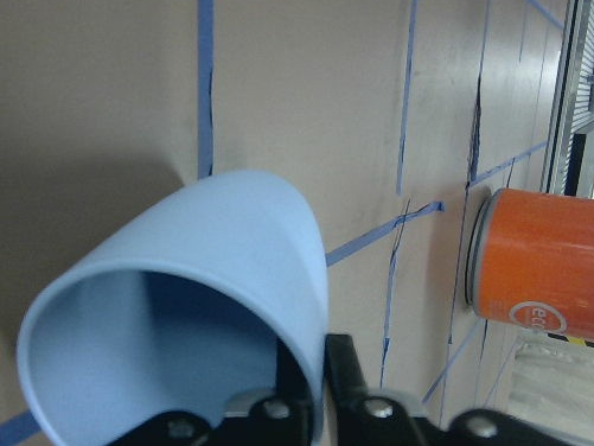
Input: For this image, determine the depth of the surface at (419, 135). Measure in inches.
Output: 18.6
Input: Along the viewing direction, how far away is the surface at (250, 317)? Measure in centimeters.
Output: 21.0
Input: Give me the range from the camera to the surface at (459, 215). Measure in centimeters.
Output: 63.6
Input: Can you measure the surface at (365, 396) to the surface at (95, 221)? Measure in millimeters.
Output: 116
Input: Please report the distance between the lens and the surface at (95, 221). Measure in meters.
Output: 0.190
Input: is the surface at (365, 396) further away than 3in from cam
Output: Yes.
